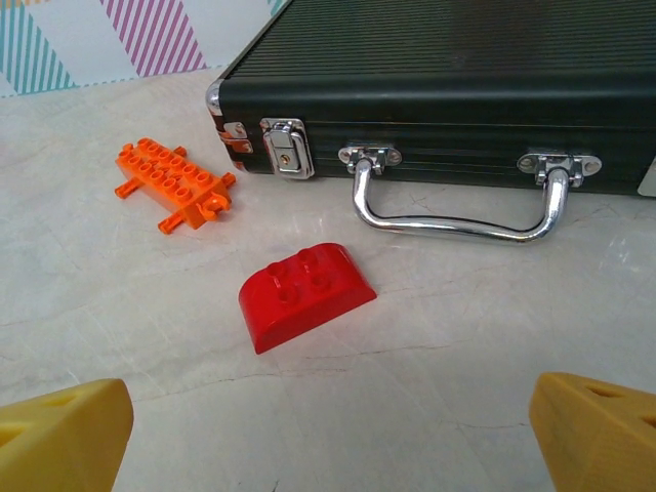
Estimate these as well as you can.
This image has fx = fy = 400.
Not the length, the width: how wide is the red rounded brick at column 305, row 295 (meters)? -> 0.036 m
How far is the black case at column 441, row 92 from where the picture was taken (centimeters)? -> 19.3 cm
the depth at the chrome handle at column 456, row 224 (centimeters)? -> 20.5 cm
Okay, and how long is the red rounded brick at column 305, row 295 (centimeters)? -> 6.0 cm
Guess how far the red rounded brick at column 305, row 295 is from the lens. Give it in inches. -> 7.3 in
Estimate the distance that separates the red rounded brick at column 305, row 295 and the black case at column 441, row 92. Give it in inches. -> 4.6 in
